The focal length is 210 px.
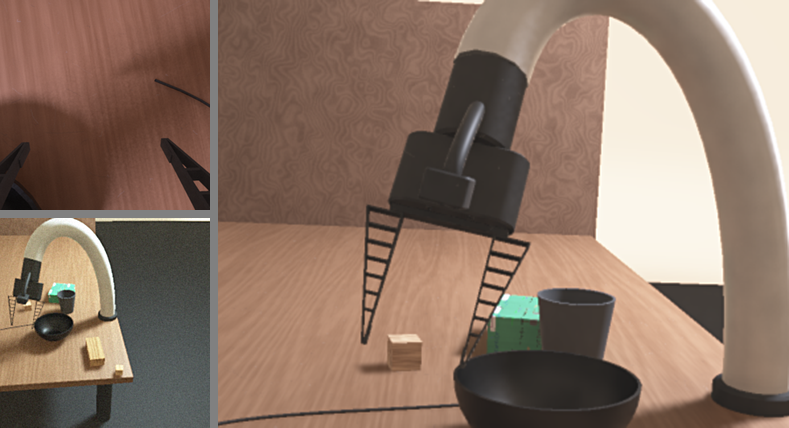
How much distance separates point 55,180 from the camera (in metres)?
0.20

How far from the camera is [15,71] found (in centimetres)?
20.6

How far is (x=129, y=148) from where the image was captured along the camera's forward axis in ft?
0.73

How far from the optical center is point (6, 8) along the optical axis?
0.21m

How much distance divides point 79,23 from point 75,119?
105mm

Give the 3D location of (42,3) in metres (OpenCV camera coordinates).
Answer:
(-0.067, -0.108, 0.220)

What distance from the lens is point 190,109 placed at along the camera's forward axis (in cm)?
24.4

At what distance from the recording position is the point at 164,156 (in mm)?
231

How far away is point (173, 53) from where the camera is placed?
9.75 inches

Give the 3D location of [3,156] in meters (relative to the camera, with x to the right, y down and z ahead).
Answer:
(-0.097, 0.049, 0.195)

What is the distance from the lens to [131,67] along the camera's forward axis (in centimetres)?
23.4

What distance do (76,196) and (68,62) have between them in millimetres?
137

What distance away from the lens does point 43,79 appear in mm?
211

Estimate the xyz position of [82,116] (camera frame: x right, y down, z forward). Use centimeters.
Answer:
(-2.4, 1.2, 21.6)
